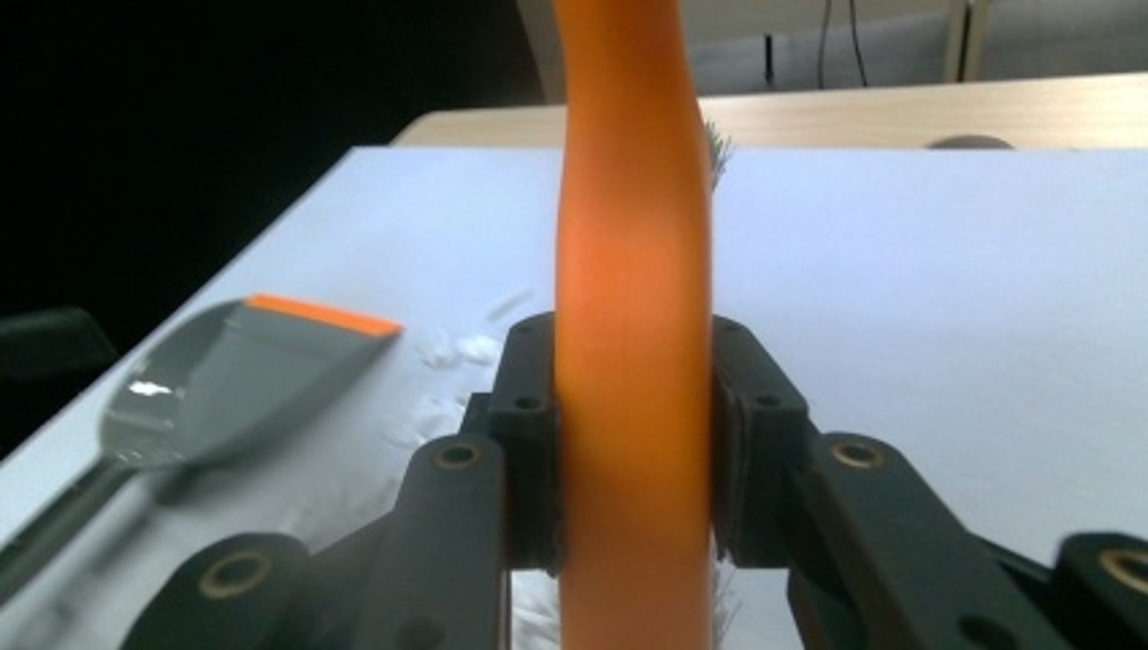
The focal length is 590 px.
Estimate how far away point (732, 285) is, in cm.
30.7
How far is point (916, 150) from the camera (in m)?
0.330
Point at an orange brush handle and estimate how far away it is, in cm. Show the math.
Pixel: (632, 312)
Opposite edges: (556, 324), (708, 324)
Apparent span = 708 − 556 = 152 px
Actual span ≈ 2.2 cm
Distance from the camera = focal length × actual span / apparent span = 590 × 2.2 / 152 = 8.5 cm
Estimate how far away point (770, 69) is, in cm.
170.4
